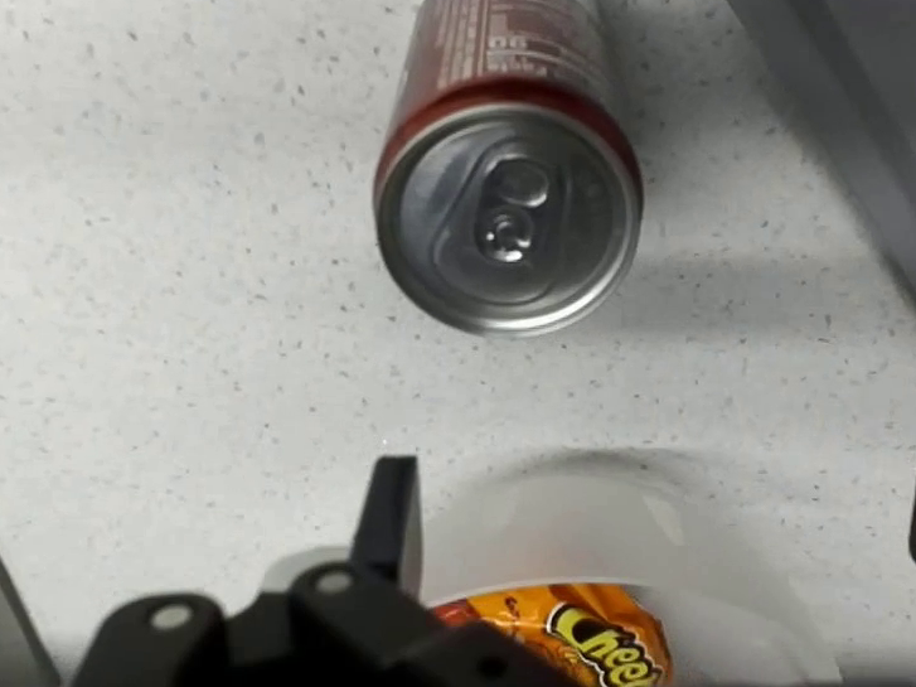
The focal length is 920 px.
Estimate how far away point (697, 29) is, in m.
0.26
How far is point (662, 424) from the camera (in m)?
0.36
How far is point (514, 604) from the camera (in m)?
0.36
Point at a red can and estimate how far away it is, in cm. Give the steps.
Pixel: (504, 144)
Edges: (374, 177), (621, 117)
Size in the image = √((621 − 374)² + (177 − 117)²) = 254 px
Actual size ≈ 4.9 cm
Depth = focal length × actual size / size in the image = 920 × 4.9 / 254 = 17.7 cm
